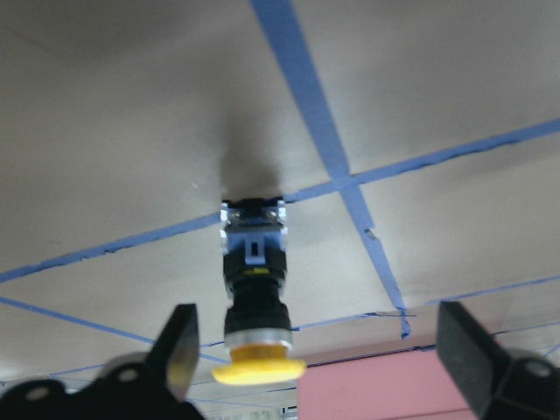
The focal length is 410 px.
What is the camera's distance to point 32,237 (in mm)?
207

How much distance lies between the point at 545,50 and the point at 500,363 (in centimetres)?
9.8

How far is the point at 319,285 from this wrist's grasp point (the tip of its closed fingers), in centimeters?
15.3

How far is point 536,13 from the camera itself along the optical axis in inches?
4.65

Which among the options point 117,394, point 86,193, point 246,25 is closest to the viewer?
point 117,394

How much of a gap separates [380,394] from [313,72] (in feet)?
1.821

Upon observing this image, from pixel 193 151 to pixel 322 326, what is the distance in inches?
12.19

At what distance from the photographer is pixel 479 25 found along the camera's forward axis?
12.0 cm

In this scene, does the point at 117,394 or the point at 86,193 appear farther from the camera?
the point at 86,193

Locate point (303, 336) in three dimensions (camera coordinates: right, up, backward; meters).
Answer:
(0.018, -0.141, -0.452)

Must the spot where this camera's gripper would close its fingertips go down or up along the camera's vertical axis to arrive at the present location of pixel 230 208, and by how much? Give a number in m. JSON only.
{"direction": "up", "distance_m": 0.039}

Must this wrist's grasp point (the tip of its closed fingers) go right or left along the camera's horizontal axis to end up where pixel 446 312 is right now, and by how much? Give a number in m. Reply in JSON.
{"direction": "right", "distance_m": 0.041}

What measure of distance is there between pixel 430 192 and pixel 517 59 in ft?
0.263

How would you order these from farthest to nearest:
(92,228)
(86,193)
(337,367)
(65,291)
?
(337,367) > (65,291) > (92,228) > (86,193)

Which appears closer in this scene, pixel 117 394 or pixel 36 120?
pixel 117 394

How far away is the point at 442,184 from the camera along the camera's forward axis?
0.646ft

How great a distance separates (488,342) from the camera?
11.2 cm

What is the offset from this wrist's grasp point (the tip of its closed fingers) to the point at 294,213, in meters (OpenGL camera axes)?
(-0.008, 0.036, -0.051)

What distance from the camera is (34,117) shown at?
0.450 ft

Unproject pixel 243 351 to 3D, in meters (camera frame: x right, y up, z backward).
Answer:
(-0.017, -0.057, -0.163)

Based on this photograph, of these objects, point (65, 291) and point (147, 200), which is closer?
point (147, 200)

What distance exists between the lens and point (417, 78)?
13.6 centimetres

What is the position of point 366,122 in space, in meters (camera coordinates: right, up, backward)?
(0.030, 0.032, -0.154)

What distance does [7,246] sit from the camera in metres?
0.212

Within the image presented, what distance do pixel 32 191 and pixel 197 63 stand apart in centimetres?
10.2

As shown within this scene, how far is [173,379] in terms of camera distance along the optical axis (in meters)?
0.116

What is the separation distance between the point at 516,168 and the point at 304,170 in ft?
0.327
